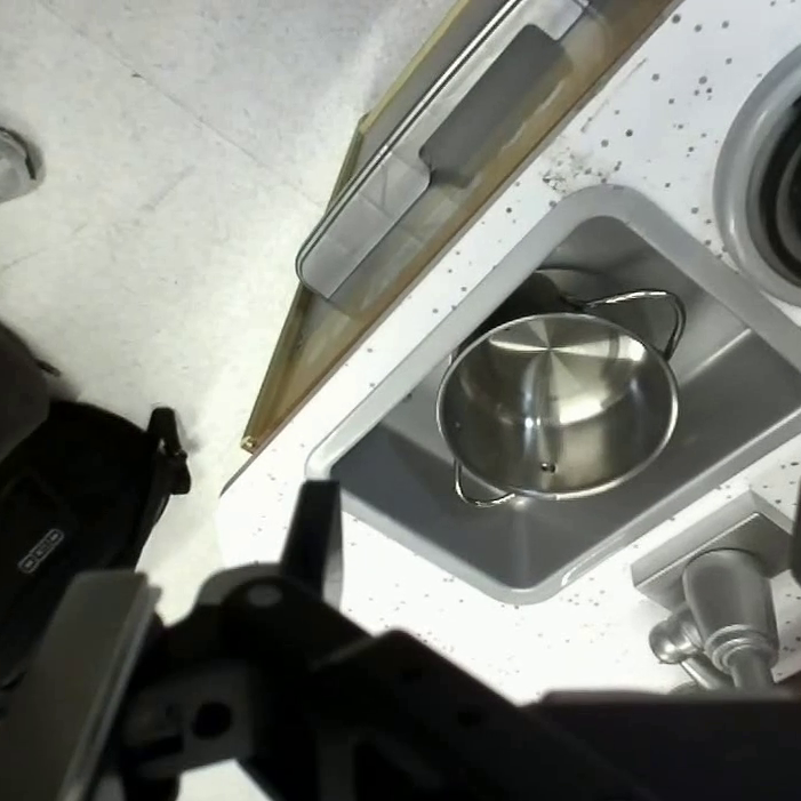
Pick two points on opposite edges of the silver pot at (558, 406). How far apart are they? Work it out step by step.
Actual size ≈ 13.4 cm
Edges: (440, 384), (677, 405)
Size in pixels = √((677 - 440)² + (405 - 384)²) = 238 px
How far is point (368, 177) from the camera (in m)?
0.499
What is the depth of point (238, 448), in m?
1.267
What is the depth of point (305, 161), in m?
0.978
